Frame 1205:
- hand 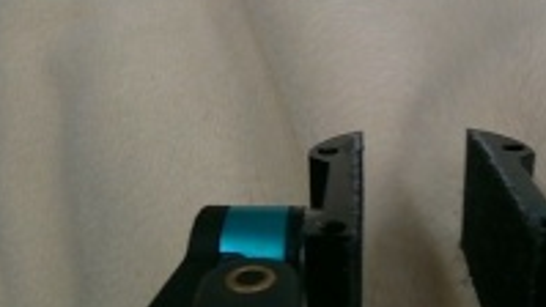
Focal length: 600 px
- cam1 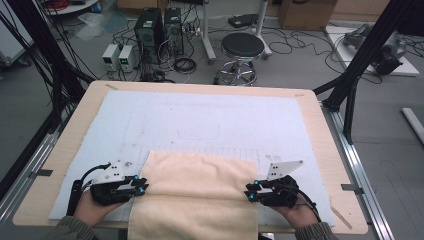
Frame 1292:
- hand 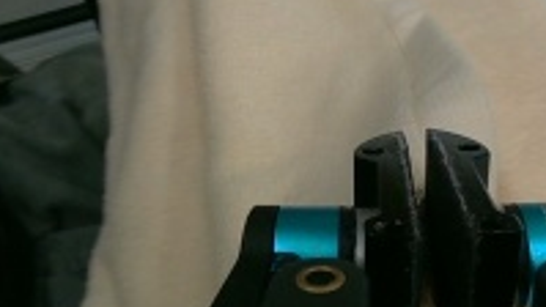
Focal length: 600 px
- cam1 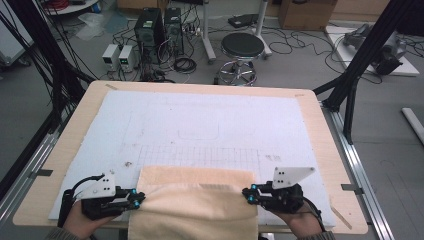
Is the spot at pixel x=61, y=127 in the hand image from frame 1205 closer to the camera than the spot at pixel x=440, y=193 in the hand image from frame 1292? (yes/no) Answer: no
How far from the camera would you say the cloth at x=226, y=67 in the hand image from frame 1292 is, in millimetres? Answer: approx. 213 mm
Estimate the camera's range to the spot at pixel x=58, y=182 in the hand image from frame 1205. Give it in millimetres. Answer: approx. 189 mm
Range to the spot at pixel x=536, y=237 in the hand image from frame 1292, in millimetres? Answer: approx. 78 mm
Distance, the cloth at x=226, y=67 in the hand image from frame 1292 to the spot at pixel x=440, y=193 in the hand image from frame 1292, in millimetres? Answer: approx. 130 mm
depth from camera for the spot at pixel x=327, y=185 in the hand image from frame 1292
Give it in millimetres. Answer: approx. 184 mm
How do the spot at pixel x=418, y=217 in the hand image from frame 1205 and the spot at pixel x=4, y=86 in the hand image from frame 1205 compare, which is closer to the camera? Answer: the spot at pixel x=418, y=217 in the hand image from frame 1205
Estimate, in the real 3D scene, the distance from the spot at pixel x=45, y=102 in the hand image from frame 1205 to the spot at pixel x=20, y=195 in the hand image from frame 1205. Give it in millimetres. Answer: approx. 33 mm
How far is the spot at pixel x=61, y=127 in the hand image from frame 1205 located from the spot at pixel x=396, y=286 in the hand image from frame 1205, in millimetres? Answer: approx. 126 mm
